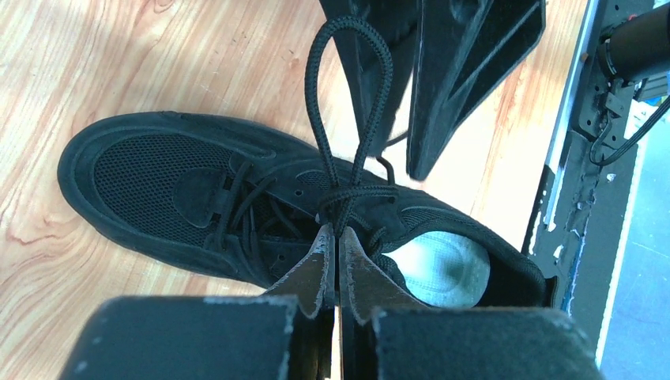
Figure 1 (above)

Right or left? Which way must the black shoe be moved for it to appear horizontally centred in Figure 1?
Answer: right
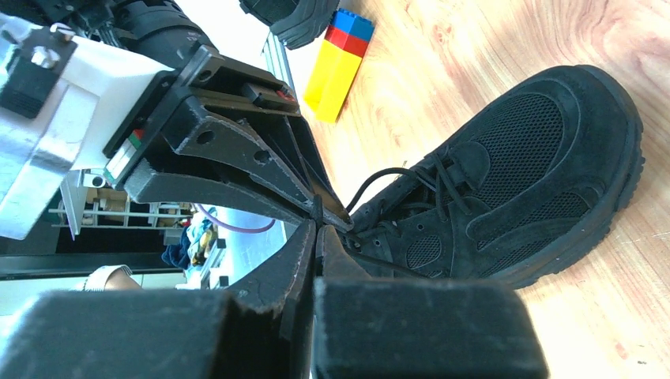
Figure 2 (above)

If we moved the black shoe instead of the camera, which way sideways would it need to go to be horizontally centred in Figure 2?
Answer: left
